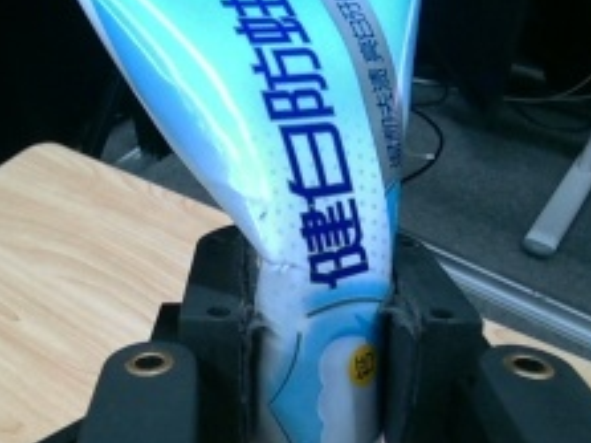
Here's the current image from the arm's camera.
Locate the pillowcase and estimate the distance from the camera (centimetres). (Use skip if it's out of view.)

skip

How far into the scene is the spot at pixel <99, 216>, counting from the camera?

50.0 centimeters

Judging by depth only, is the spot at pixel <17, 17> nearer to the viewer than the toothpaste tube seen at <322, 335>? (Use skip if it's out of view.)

no

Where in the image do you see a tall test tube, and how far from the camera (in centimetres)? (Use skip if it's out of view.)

skip

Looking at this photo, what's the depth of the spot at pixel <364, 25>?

9.0 centimeters

